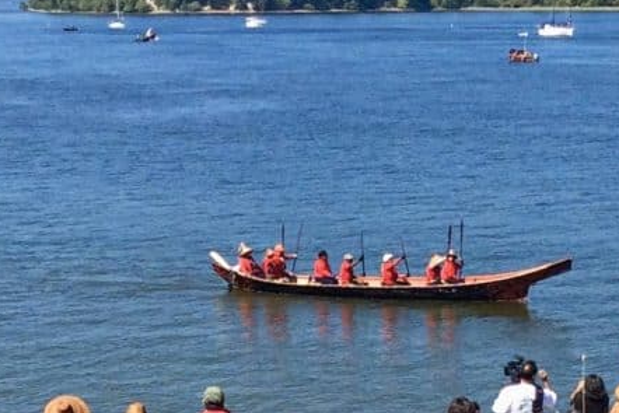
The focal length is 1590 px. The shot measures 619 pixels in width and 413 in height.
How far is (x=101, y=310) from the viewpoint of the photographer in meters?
37.1

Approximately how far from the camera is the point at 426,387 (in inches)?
1190

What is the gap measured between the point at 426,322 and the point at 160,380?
7.44 m

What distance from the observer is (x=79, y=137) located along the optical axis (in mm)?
77796

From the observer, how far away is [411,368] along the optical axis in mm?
31668

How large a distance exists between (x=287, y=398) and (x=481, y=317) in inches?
310

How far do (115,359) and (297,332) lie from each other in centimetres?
476

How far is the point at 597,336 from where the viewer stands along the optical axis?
3412cm

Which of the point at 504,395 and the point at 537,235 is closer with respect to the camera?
the point at 504,395

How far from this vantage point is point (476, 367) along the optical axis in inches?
1250

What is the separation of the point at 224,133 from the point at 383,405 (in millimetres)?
51862

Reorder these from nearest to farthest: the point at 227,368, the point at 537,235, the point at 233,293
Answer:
the point at 227,368, the point at 233,293, the point at 537,235

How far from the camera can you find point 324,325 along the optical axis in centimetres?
3600

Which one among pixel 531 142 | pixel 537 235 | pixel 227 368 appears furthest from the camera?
pixel 531 142

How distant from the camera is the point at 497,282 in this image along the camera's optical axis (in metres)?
36.3

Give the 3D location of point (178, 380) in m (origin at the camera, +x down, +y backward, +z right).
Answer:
(3.39, -31.01, -2.55)

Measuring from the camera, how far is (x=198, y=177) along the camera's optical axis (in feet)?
205

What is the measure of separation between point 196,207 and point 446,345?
71.1 ft

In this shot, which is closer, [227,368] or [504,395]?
[504,395]

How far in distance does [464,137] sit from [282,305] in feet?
127

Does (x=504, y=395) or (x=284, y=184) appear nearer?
(x=504, y=395)

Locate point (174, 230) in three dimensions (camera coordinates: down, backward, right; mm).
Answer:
(742, -49414, -4178)

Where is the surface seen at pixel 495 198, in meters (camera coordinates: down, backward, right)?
(-0.30, -55.68, 6.54)
